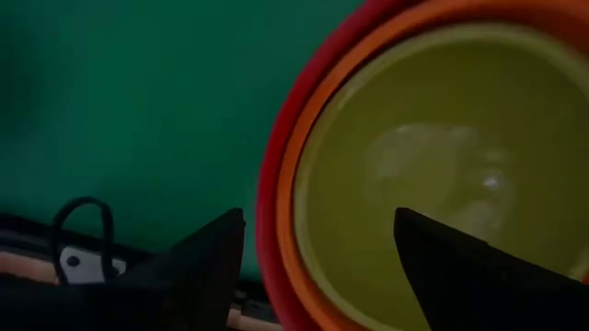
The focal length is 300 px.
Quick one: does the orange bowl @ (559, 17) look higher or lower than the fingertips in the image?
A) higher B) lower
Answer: A
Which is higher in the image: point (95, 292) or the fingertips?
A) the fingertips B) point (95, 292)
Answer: A
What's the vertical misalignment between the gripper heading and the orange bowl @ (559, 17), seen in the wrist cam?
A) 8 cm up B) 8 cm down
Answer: A
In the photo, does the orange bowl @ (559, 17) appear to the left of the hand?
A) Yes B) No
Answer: B
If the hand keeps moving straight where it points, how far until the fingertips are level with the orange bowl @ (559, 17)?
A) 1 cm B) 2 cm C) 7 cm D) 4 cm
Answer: C
